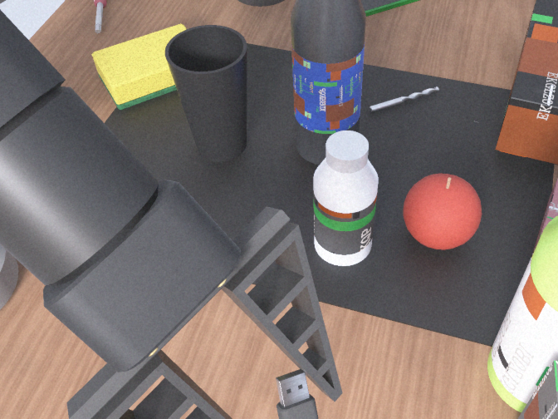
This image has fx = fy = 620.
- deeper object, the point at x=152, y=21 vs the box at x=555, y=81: the point at x=152, y=21
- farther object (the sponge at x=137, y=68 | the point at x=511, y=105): the sponge at x=137, y=68
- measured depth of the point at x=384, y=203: 55 centimeters
